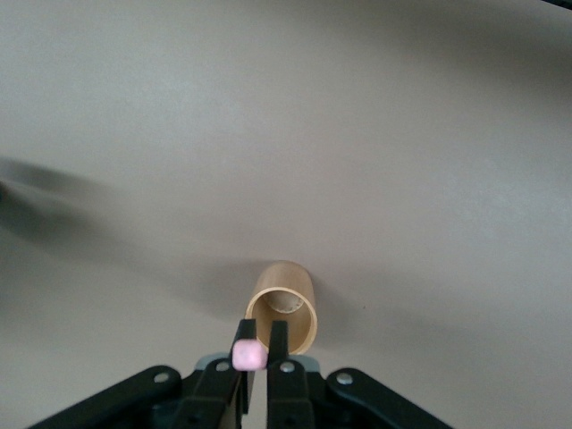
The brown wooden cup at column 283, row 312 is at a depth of 49.2 cm.
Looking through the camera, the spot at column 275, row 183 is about 48.5 cm away.
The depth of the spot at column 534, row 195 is 47.7 cm.
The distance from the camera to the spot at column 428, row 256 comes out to 49.1 cm.
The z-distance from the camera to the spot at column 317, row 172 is 48.2 cm.
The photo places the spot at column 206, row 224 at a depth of 49.5 cm.
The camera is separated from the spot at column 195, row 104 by 47.6 cm.
